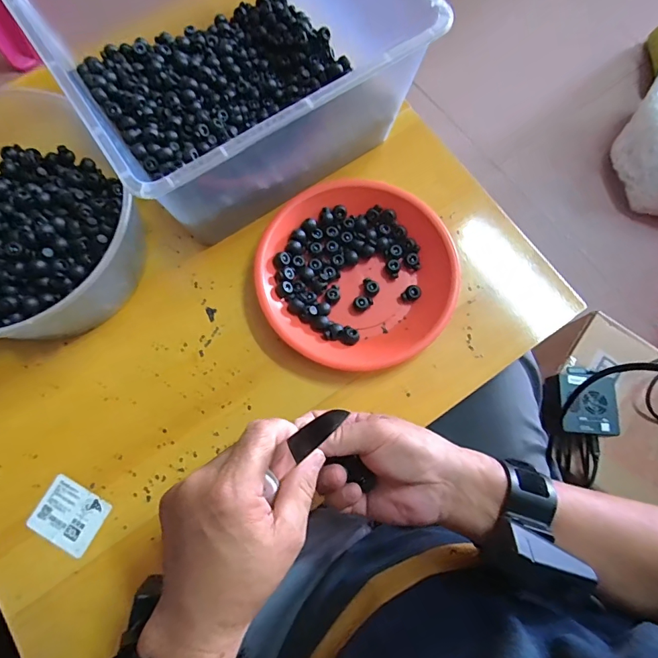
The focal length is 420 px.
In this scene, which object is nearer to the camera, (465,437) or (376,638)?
(376,638)

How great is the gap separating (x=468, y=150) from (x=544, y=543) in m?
0.936

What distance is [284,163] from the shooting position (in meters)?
0.418

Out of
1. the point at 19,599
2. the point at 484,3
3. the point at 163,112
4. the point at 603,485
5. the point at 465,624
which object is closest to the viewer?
the point at 465,624

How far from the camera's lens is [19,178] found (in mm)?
405

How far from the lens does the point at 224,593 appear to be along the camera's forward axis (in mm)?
238

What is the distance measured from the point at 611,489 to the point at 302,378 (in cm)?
46.2

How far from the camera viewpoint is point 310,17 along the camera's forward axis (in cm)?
48.6

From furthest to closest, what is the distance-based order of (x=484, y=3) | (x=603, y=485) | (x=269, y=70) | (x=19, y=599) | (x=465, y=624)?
1. (x=484, y=3)
2. (x=603, y=485)
3. (x=269, y=70)
4. (x=19, y=599)
5. (x=465, y=624)

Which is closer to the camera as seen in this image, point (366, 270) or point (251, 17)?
point (366, 270)

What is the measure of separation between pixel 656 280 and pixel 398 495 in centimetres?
91.2

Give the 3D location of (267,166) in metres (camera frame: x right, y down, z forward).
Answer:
(-0.061, -0.160, 0.415)

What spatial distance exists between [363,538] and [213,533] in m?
0.208

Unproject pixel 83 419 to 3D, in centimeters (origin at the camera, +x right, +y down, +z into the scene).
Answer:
(-23.2, 8.6, 39.7)

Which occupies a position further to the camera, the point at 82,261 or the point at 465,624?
the point at 82,261

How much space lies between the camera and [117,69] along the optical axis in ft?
1.460

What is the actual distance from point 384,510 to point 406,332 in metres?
0.167

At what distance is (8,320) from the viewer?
1.231 feet

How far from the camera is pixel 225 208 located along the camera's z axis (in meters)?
0.392

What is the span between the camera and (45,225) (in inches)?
14.85

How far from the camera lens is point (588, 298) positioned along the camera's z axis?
0.999 metres

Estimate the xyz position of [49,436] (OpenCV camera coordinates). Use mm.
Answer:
(-262, 101, 393)

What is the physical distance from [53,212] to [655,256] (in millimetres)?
1093
